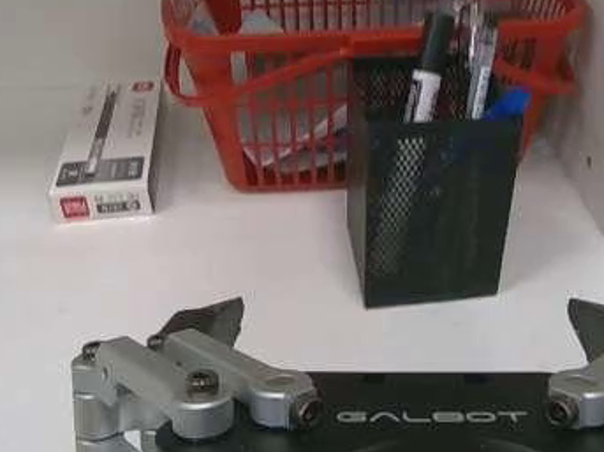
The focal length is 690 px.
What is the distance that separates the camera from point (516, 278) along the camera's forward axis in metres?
0.36

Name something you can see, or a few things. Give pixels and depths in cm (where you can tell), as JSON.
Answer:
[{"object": "black mesh pen holder", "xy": [434, 204]}, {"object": "red basket", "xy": [367, 36], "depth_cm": 35.0}, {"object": "small box", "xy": [104, 152], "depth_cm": 43.8}]

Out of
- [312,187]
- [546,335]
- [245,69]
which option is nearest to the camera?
[546,335]

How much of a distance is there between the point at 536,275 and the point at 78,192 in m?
0.26

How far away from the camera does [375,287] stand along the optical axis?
0.34 metres

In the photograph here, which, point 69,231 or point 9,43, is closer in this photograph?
point 69,231

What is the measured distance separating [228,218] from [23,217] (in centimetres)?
11.6

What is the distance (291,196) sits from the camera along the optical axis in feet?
1.40

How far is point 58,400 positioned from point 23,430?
1.7cm

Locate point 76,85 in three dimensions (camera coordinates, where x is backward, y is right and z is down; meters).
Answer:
(-0.540, -0.172, -0.109)

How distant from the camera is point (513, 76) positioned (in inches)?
14.42

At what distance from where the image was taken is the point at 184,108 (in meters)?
0.51

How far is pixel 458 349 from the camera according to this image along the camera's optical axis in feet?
1.07

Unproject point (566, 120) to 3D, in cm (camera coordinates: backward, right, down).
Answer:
(-43.4, 17.3, -6.9)

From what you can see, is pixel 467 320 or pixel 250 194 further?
pixel 250 194

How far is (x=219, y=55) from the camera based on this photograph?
1.216 ft

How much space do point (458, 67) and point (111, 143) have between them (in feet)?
0.74

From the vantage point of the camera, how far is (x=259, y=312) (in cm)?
35.0
